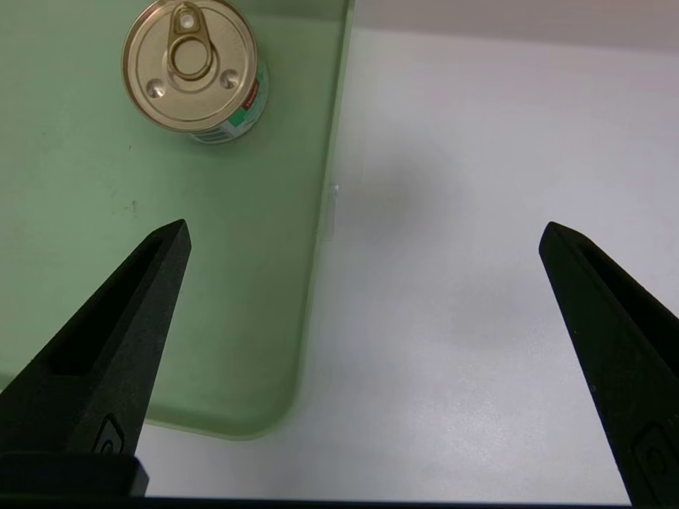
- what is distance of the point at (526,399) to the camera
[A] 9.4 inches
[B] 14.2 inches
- A
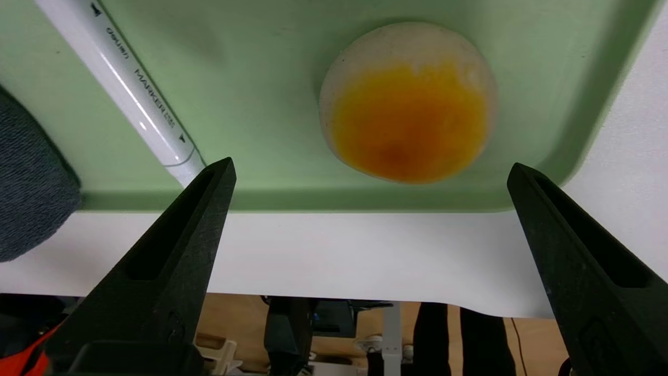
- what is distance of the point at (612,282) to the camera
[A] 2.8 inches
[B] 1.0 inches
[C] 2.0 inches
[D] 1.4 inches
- A
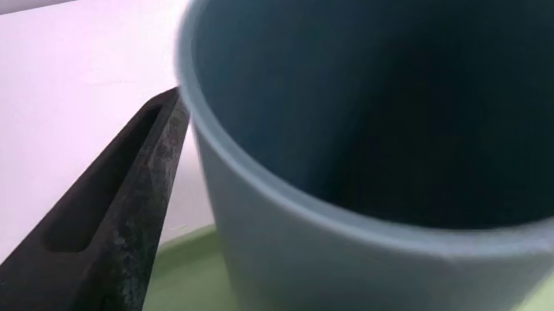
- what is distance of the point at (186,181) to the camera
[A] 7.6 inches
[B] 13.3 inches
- A
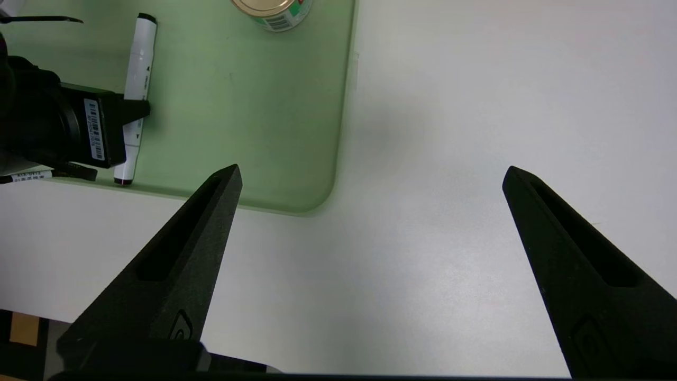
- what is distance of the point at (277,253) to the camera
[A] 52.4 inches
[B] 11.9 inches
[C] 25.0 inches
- B
